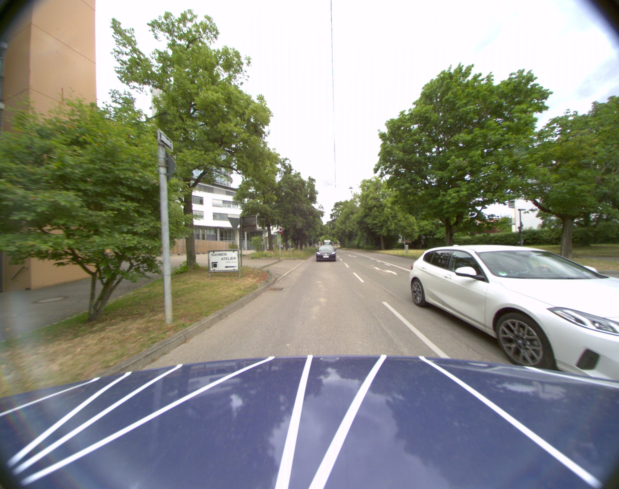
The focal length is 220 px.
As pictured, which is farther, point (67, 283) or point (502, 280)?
point (67, 283)

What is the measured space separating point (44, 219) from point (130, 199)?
1.13 meters

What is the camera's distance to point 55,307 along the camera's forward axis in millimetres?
6461

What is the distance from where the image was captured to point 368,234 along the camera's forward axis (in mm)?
45369

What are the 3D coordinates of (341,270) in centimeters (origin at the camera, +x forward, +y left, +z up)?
(1380, -197, -152)

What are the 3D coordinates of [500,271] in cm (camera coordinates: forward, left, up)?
(439, -384, -49)

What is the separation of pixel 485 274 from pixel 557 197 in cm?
1084

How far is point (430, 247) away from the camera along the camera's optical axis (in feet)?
145

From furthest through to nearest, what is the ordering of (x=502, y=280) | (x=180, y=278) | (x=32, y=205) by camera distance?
1. (x=180, y=278)
2. (x=502, y=280)
3. (x=32, y=205)

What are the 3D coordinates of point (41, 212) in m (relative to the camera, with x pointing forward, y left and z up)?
(2.78, 3.44, 0.44)

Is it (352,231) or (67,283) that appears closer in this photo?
(67,283)

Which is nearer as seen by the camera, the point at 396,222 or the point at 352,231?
the point at 396,222

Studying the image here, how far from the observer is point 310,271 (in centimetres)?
1346

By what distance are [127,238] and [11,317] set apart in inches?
208

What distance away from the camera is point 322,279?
1031 cm

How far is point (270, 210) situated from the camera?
73.8ft

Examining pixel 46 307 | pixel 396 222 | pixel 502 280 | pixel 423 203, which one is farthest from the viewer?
pixel 396 222

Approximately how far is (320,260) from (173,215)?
19.0 m

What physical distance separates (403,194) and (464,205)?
4.83 m

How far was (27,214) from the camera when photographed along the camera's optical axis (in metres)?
2.81

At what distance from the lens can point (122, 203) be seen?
3.58 metres

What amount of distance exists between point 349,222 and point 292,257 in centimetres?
3799

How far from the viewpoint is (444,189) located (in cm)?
1744
